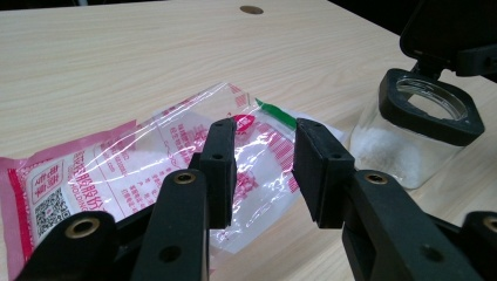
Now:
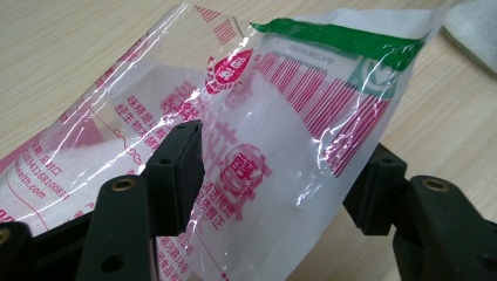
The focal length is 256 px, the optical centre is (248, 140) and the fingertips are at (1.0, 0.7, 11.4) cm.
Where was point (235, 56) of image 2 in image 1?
[243, 116]
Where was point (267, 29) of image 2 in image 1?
[264, 108]
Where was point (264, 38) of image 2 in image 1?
[263, 113]
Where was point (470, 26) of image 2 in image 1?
[363, 142]
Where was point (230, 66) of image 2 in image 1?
[239, 121]
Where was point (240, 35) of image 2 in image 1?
[248, 104]
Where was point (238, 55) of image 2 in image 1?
[245, 116]
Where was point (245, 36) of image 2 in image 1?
[251, 105]
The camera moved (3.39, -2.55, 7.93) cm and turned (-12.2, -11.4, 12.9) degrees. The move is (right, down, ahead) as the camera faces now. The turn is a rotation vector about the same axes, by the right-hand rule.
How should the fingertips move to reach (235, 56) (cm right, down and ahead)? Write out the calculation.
In image 1: (243, 116)
Lens distortion: small
Corrected for the turn = (243, 116) rotated by (12.2, 11.4, -12.9) degrees = (283, 54)
Shift in x = 283 − 235 = 48 px
Pixels from centre = 283 − 248 = 35 px
Depth = (focal length × move right − pixels from centre × move ahead) ÷ shift = (256 × 3.39 − 35 × 7.93) ÷ 48 = (867.84 − 277.55) ÷ 48 = 590.29 ÷ 48 = 12.3 cm
Right of the camera = (x − centre x) × depth ÷ focal length = (235 − 248) × 12.3 ÷ 256 = -0.6 cm
Down from the camera = (y − centre y) × depth ÷ focal length = (56 − 140) × 12.3 ÷ 256 = -4.0 cm
From the fingertips = (right, down, depth) − fingertips = (-0.6, -4.0, 12.3) − (1.0, 0.7, 11.4) = (-1.6, -4.7, 0.9) cm
Between the fingers? no
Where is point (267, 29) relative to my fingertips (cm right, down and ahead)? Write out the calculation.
In image 1: (264, 108)
Lens distortion: small
Corrected for the turn = (264, 108) rotated by (12.2, 11.4, -12.9) degrees = (304, 39)
Shift in x = 304 − 267 = 37 px
Pixels from centre = 304 − 248 = 56 px
Depth = (focal length × move right − pixels from centre × move ahead) ÷ shift = (256 × 3.39 − 56 × 7.93) ÷ 37 = (867.84 − 444.08) ÷ 37 = 423.76 ÷ 37 = 11.5 cm
Right of the camera = (x − centre x) × depth ÷ focal length = (267 − 248) × 11.5 ÷ 256 = 0.9 cm
Down from the camera = (y − centre y) × depth ÷ focal length = (29 − 140) × 11.5 ÷ 256 = -5.0 cm
From the fingertips = (right, down, depth) − fingertips = (0.9, -5.0, 11.5) − (1.0, 0.7, 11.4) = (-0.1, -5.7, 0.1) cm
Between the fingers? no
